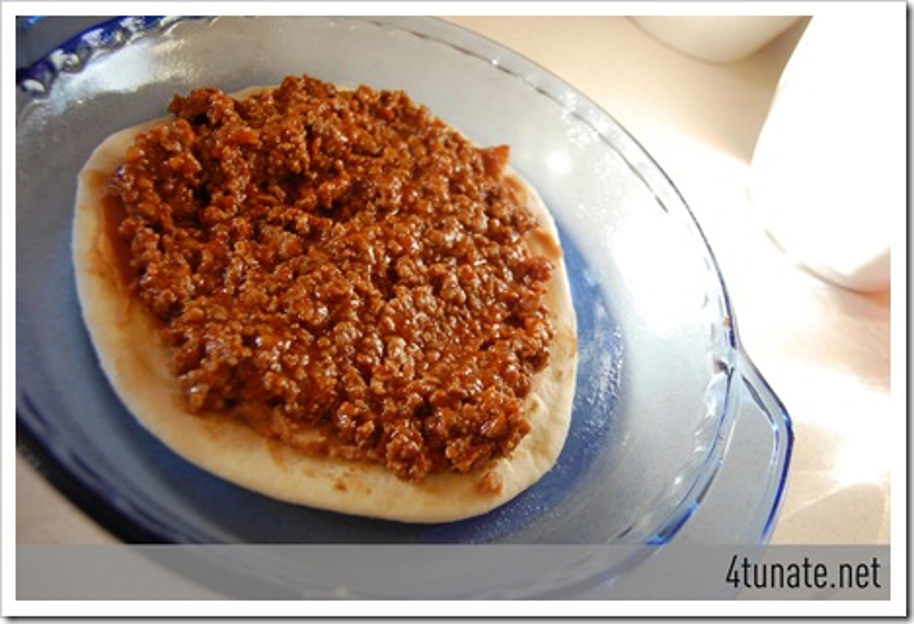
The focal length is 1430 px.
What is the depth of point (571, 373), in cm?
45.3
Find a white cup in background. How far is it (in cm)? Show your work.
Pixel: (837, 149)
Edges: (827, 279), (850, 14)
Size in the image = √((850 − 827)² + (279 − 14)²) = 266 px
Actual size ≈ 9.5 cm
Distance = focal length × actual size ÷ size in the image = 1430 × 9.5 ÷ 266 = 51.1 cm
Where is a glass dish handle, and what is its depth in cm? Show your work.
Pixel: (747, 467)
Edges: (729, 543), (766, 383)
Size in the image = √((766 − 729)² + (543 − 383)²) = 164 px
Actual size ≈ 4.9 cm
Distance = focal length × actual size ÷ size in the image = 1430 × 4.9 ÷ 164 = 42.7 cm
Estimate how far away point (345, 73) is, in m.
0.496
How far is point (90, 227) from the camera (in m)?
0.410
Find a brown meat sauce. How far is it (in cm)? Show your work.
Pixel: (340, 272)
Edges: (137, 139), (523, 396)
Size in the image = √((523 − 137)² + (396 − 139)²) = 464 px
Actual size ≈ 14.0 cm
Distance = focal length × actual size ÷ size in the image = 1430 × 14.0 ÷ 464 = 43.1 cm
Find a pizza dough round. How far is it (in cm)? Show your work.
Pixel: (271, 457)
Edges: (84, 320), (552, 465)
Size in the image = √((552 − 84)² + (465 − 320)²) = 490 px
Actual size ≈ 13.7 cm
Distance = focal length × actual size ÷ size in the image = 1430 × 13.7 ÷ 490 = 40.0 cm
